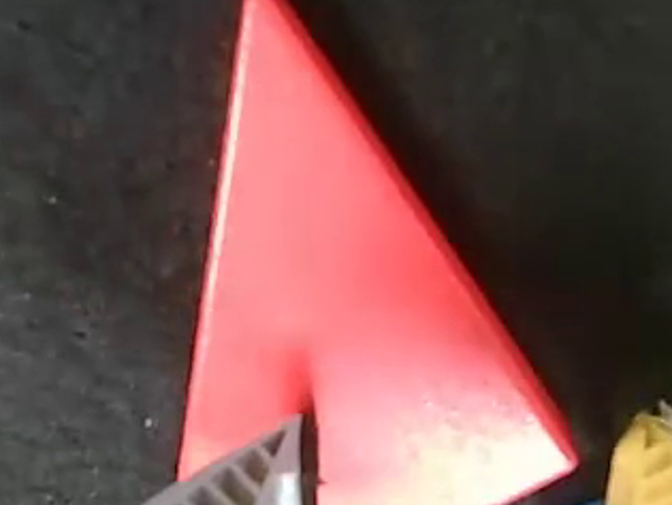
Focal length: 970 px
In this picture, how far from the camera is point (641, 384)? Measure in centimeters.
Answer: Roughly 12.4 centimetres
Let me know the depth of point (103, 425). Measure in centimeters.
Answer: Roughly 13.4 centimetres
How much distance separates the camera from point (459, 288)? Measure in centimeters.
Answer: Roughly 11.6 centimetres
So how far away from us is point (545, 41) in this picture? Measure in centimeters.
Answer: Roughly 11.0 centimetres
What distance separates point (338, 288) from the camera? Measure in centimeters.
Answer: Roughly 11.8 centimetres
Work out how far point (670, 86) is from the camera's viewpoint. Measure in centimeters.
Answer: Roughly 11.1 centimetres
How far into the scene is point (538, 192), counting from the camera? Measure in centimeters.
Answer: Roughly 11.6 centimetres
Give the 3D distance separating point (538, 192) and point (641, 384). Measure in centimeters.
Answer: Roughly 2.9 centimetres
